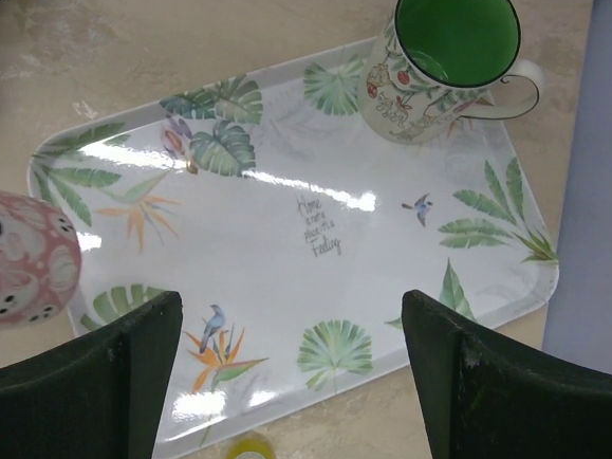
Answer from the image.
TCP-closest the green cup or the leaf-patterned white rectangular tray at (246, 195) ... The leaf-patterned white rectangular tray.
